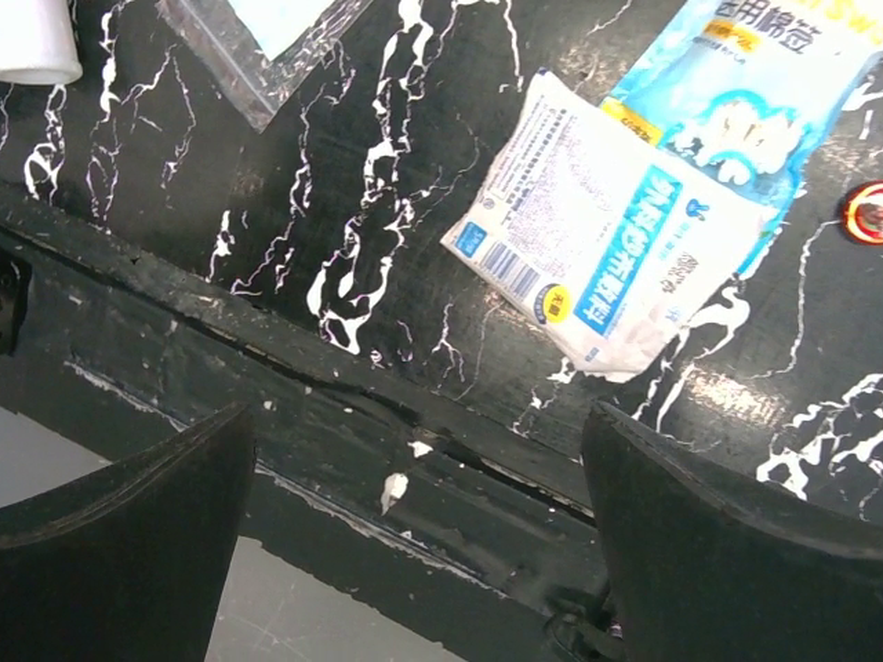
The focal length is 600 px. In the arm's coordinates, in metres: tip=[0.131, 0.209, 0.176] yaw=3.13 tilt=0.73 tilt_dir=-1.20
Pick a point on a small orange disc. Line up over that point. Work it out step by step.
Small orange disc: pixel (880, 210)
Going straight down, the gripper lands at: (519, 309)
Error right in the image: about 0.147 m
Error up in the image: about 0.049 m
Image right, in the arm's axes = (cos(yaw), sin(yaw)) = (cos(3.13), sin(3.13)) = (-1.000, 0.012)
Image up, in the arm's axes = (-sin(yaw), cos(yaw)) = (-0.012, -1.000)
Move = error right * image right + error up * image up = 0.147 * (-1.000, 0.012) + 0.049 * (-0.012, -1.000) = (-0.148, -0.047) m
New position = tip + move = (0.131, 0.209) + (-0.148, -0.047) = (-0.017, 0.162) m
Length of the move = sqrt((-0.148)^2 + (-0.047)^2) = 0.155 m
Lined up before the move (within 0.02 m)? 0.155 >= 0.02, so no
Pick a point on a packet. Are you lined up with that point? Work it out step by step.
Packet: pixel (640, 189)
Going straight down, the gripper lands at: (519, 309)
Error right in the image: about 0.052 m
Error up in the image: about 0.058 m
Image right, in the arm's axes = (cos(yaw), sin(yaw)) = (cos(3.13), sin(3.13)) = (-1.000, 0.012)
Image up, in the arm's axes = (-sin(yaw), cos(yaw)) = (-0.012, -1.000)
Move = error right * image right + error up * image up = 0.052 * (-1.000, 0.012) + 0.058 * (-0.012, -1.000) = (-0.053, -0.057) m
New position = tip + move = (0.131, 0.209) + (-0.053, -0.057) = (0.078, 0.152) m
Length of the move = sqrt((-0.053)^2 + (-0.057)^2) = 0.078 m
Lined up (within 0.02 m)? 0.078 >= 0.02, so no
